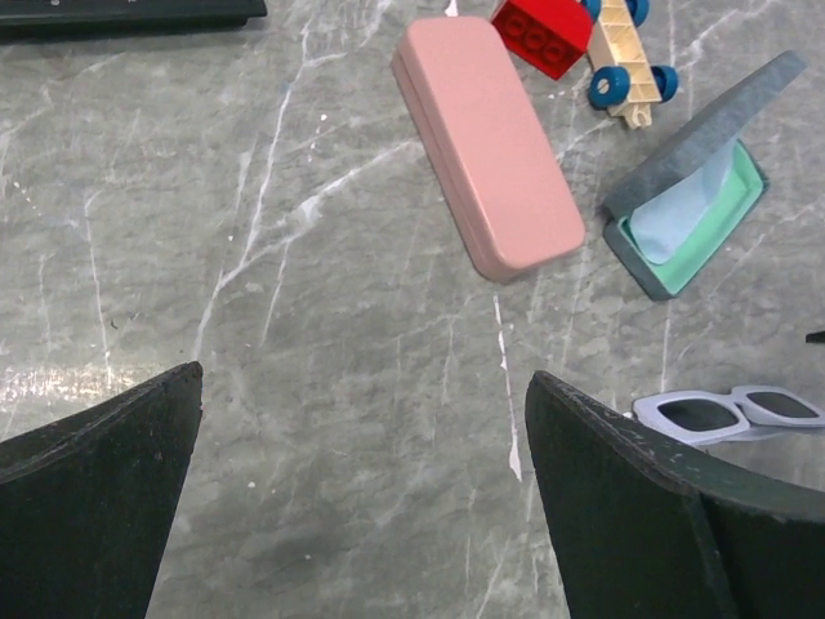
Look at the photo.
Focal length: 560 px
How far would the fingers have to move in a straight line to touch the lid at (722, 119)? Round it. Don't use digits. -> thirty centimetres
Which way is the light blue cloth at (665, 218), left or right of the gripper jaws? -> right
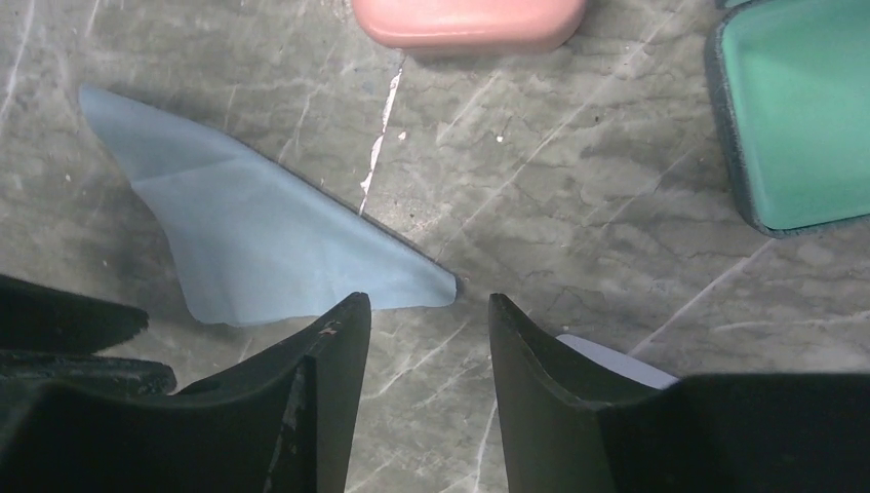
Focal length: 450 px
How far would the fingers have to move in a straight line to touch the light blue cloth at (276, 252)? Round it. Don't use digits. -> eight centimetres
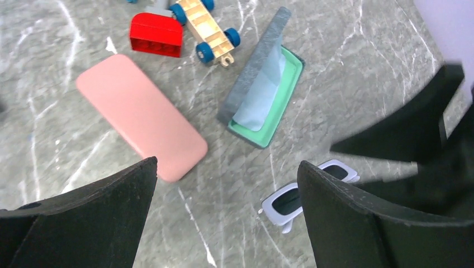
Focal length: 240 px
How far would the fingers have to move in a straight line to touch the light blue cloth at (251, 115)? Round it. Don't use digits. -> twenty centimetres
